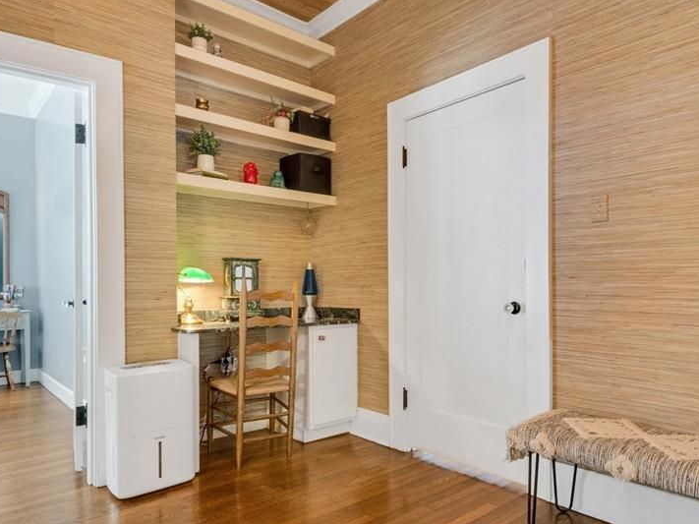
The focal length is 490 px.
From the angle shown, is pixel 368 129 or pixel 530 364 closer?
pixel 530 364

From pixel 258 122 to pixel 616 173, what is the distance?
2626 mm

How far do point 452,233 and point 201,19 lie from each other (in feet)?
7.48

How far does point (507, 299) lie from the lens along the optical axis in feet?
8.71

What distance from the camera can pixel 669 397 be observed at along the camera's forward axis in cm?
204

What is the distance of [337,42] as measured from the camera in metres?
3.85

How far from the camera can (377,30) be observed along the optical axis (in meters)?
3.52

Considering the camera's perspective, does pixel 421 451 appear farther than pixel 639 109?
Yes

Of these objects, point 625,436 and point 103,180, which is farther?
point 103,180

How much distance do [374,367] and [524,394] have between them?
120 centimetres

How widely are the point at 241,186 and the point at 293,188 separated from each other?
52 centimetres

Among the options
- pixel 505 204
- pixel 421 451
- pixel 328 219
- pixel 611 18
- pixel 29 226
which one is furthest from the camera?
pixel 29 226

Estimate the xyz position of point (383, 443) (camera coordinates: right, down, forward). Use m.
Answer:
(0.24, 1.25, 3.30)

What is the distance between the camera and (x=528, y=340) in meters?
2.52

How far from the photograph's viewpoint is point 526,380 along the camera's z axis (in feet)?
8.32

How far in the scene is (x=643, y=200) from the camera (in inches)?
84.2

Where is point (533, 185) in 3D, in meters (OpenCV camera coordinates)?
(0.96, -0.40, 2.52)

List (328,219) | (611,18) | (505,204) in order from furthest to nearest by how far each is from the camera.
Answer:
(328,219)
(505,204)
(611,18)

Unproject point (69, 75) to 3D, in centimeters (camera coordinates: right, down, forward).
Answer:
(-149, -100, 266)

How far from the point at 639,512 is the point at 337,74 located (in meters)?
3.42

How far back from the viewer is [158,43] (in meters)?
2.98

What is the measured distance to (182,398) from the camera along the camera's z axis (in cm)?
271

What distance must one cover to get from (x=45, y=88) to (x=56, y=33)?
2988mm
